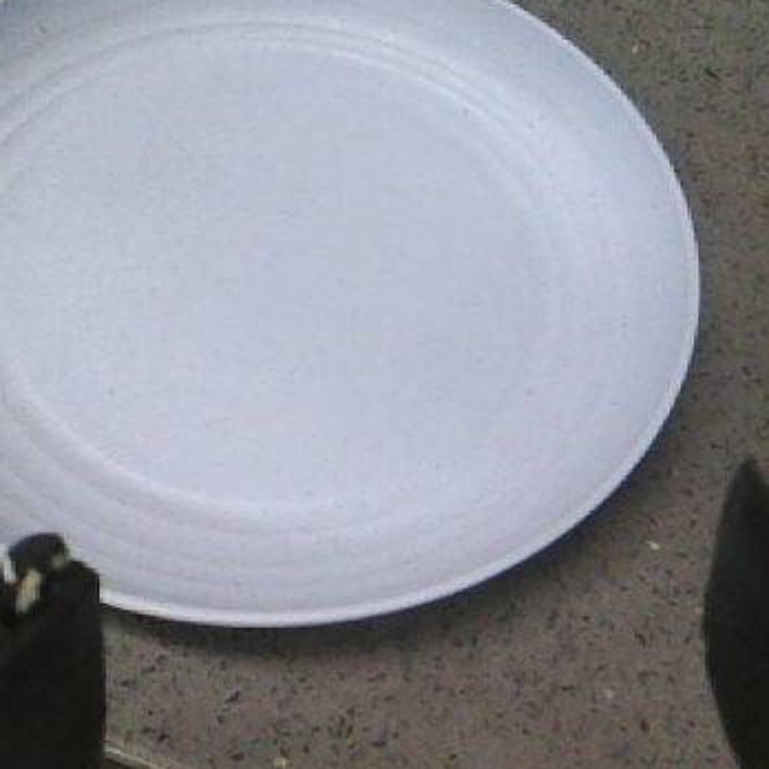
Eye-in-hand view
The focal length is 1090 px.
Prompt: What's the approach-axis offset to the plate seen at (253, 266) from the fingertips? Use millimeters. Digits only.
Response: 199

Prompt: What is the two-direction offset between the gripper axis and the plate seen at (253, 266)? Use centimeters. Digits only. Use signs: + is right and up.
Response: -4.0, -2.8

